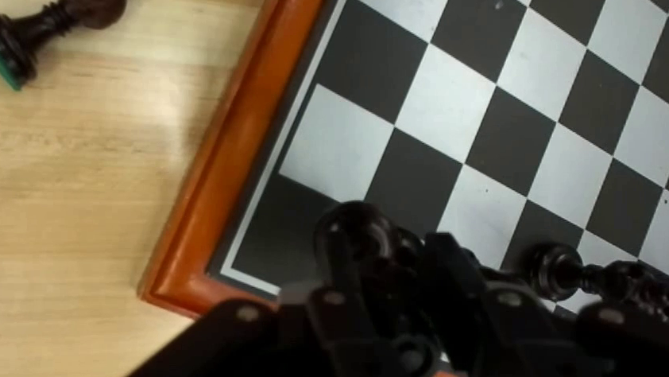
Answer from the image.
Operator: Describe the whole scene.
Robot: A chessboard with dark and pale squares and a reddish-brown wooden frame sits on a light wooden surface. A dark chess piece with a green base lies off the board at the upper left, and another dark piece lies on the board at the lower right. A black gripper covers part of the bottom of the view.
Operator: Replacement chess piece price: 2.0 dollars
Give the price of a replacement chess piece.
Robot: A replacement chess piece costs 2.0 dollars.
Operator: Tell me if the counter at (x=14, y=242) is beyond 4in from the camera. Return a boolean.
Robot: True
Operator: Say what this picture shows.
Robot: A dark gripper is over the corner of a wood-framed chessboard on a light wooden surface, with dark chess pieces lying nearby.
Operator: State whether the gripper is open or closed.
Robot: It's hard to tell, because the gripper's fingers are dark and blurry against the dark pieces.
